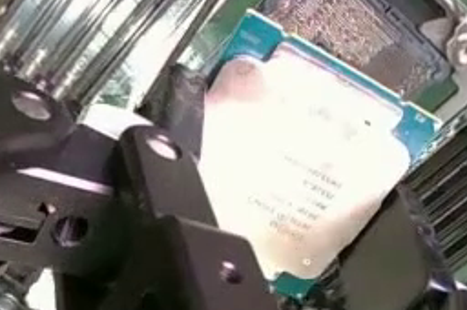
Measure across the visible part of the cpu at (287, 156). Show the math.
Real size ≈ 4.3 cm
Edge pixels: (204, 105), (375, 210)
Size in pixels = √((375 − 204)² + (210 − 105)²) = 201 px
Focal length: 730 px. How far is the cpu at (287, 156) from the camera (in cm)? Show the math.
Depth = focal length × real size / size in pixels = 730 × 4.3 / 201 = 15.6 cm
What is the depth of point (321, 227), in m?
0.16
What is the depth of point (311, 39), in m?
0.20
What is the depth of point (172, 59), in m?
0.20
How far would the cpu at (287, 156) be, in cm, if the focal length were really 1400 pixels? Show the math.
Depth = focal length × real size / size in pixels = 1400 × 4.3 / 201 = 30.0 cm
